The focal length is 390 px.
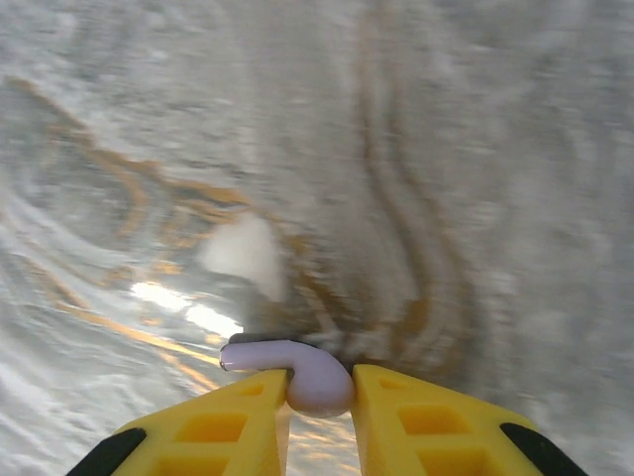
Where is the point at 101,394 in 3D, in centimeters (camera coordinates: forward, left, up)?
(10.5, 5.9, -4.3)

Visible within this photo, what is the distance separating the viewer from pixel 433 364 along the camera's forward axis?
90 millimetres

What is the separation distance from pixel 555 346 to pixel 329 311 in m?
0.051

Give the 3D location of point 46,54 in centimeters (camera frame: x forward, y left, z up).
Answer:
(8.7, 6.1, 4.2)

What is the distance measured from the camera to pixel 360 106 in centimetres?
8.0

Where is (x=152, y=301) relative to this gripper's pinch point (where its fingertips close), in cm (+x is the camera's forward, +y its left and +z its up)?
(0.3, 4.3, 2.0)

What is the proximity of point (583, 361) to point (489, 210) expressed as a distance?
41 mm

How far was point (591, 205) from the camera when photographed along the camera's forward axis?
0.257ft

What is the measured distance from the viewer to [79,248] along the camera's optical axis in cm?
9.6

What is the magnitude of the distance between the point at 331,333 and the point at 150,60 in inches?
2.90

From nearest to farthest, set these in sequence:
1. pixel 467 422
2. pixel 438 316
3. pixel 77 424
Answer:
1. pixel 467 422
2. pixel 438 316
3. pixel 77 424

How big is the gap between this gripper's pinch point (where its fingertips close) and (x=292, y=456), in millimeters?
24

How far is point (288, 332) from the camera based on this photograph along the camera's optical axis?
9.3cm

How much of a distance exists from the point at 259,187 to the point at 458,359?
6.0 cm

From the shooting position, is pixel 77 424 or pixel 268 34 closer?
pixel 268 34

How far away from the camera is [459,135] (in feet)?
0.259

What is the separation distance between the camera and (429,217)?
3.28 inches

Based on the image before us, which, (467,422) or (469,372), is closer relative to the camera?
(467,422)

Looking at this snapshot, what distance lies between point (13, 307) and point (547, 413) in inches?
5.41

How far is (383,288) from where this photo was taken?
88 millimetres

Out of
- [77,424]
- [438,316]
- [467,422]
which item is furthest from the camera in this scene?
[77,424]

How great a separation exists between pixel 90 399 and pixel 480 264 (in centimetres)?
10.8

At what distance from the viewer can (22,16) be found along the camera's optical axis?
0.085m

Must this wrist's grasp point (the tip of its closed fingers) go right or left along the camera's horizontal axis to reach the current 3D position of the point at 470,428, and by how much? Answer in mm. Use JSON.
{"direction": "right", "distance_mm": 24}

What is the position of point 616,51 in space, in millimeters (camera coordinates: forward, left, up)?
(72, -56, 35)

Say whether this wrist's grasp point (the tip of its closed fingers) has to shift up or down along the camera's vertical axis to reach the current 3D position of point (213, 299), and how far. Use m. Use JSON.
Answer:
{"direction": "up", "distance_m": 0.020}
